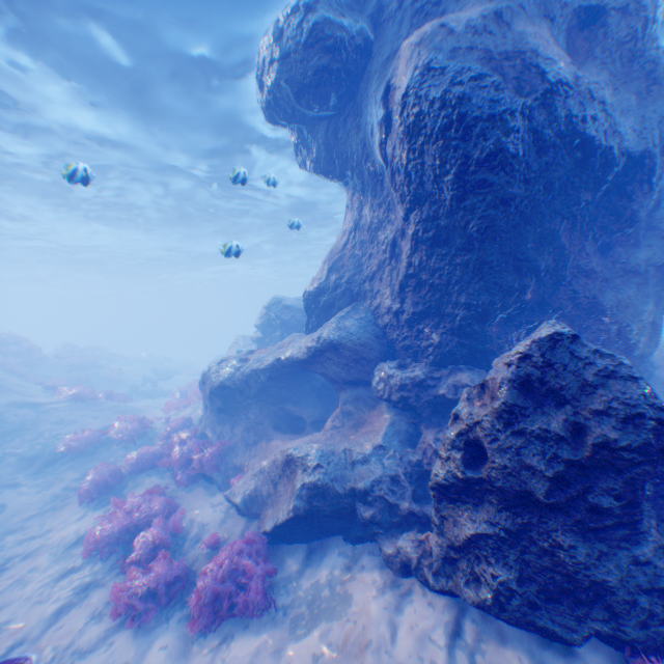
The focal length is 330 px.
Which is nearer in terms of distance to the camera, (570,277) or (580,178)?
(580,178)

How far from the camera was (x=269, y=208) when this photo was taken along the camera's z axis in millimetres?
24500

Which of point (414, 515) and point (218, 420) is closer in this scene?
point (414, 515)

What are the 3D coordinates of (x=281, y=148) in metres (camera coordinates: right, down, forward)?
(-2.52, -9.16, 16.61)

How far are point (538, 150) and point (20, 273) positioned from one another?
59904 mm

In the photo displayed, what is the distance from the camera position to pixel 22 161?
1681cm

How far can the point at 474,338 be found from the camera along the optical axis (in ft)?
23.1

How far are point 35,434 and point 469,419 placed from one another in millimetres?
15666

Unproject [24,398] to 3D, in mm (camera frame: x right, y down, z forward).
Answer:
(-13406, 2916, 14469)

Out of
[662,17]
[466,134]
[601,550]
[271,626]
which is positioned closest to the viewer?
[601,550]

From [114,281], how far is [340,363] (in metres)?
58.1

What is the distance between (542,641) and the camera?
13.4ft

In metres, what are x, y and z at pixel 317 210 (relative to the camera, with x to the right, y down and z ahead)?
(-1.07, -9.29, 25.31)

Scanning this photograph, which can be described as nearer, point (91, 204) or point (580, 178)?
point (580, 178)

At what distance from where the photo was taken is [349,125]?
8008mm

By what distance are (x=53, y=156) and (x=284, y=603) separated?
70.6ft

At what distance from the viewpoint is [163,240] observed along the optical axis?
31656 mm

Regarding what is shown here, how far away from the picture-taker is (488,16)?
5.29 meters

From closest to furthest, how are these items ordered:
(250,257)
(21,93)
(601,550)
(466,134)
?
(601,550), (466,134), (21,93), (250,257)

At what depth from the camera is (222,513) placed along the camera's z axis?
8219 mm

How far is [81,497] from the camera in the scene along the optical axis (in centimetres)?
988

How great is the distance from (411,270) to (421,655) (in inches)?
246

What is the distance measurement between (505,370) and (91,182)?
27.7 feet
